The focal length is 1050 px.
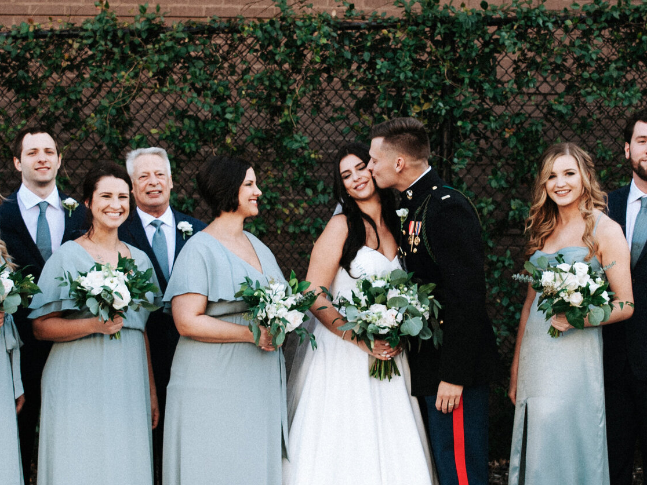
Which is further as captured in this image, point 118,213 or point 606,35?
point 606,35

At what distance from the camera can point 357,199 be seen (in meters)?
5.36

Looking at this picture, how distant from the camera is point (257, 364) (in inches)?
204

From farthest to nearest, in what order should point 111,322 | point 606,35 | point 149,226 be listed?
point 606,35 > point 149,226 > point 111,322

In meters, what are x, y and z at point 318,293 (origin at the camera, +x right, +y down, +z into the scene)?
(-0.02, 0.25, 5.19)

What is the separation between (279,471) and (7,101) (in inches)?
142

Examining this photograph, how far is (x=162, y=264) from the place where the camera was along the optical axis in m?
5.91

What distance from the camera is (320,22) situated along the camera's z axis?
22.4 feet

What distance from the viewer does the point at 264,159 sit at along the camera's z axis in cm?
719

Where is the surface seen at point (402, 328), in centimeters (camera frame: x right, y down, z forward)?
(37, 40, 493)

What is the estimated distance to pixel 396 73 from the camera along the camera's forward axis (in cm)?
688

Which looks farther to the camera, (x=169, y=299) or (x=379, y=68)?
(x=379, y=68)

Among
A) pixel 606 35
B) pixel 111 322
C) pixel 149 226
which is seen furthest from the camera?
pixel 606 35

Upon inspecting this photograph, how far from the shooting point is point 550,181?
5.27 metres

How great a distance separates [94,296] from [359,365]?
133 cm

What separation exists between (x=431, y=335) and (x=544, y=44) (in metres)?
2.72

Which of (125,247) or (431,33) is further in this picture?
(431,33)

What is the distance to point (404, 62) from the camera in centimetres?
688

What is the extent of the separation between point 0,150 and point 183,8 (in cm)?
241

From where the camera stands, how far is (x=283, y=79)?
22.8ft

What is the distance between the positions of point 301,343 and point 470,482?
3.70 ft

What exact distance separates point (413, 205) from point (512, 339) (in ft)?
7.98

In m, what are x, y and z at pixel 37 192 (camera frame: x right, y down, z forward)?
(-1.59, -0.28, 5.96)
